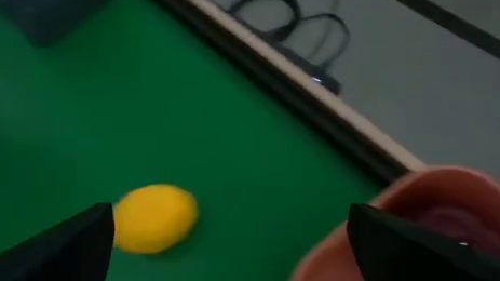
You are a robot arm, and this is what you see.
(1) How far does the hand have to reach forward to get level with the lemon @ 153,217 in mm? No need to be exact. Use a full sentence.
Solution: The fingertips would draw level with the lemon @ 153,217 after a forward move of 129 mm.
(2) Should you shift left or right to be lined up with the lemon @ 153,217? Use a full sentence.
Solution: For alignment with the lemon @ 153,217, the direction of travel is left.
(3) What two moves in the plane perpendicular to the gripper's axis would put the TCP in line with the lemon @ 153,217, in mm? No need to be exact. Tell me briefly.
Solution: Go 46 mm left and 75 mm down.
